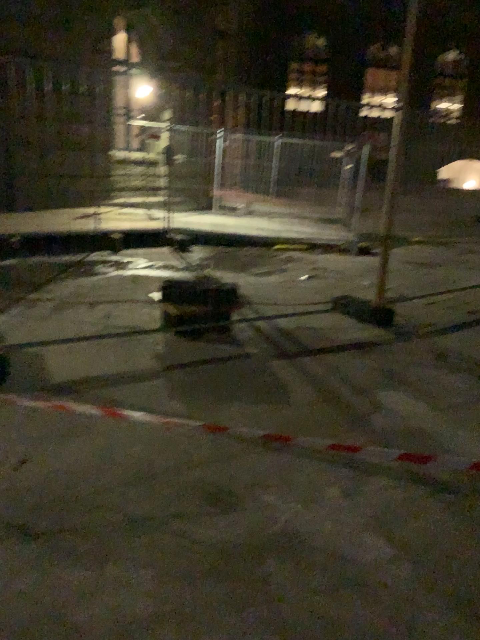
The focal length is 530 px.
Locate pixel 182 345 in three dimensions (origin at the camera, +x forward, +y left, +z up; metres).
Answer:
(4.09, 0.43, -0.25)

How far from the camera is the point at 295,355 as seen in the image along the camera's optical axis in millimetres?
3984

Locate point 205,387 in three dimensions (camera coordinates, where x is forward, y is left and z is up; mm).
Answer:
(3379, 216, -474)

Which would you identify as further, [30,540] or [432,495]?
[432,495]

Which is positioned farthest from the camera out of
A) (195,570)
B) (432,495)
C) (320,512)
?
(432,495)

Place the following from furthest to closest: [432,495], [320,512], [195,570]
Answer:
[432,495] → [320,512] → [195,570]

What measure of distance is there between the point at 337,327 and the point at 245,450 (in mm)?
2245

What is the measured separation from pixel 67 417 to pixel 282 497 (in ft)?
4.24

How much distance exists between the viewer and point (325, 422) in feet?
9.77

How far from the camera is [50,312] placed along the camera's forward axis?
15.4 feet

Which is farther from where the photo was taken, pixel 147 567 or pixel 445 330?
pixel 445 330

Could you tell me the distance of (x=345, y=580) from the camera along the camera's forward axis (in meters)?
1.85

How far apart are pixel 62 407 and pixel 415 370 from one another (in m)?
2.41

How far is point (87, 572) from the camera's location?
183 cm

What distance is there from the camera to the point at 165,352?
3918 millimetres

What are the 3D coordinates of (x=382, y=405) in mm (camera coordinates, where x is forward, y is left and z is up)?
(3227, -870, -558)

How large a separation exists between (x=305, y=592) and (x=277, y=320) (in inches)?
122

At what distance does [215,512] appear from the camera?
2.17 meters

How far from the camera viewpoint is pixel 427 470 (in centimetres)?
252

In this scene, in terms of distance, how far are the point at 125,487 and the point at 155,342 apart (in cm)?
186

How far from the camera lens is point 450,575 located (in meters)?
1.90

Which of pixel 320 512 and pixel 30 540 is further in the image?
pixel 320 512

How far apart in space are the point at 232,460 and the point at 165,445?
1.19 ft
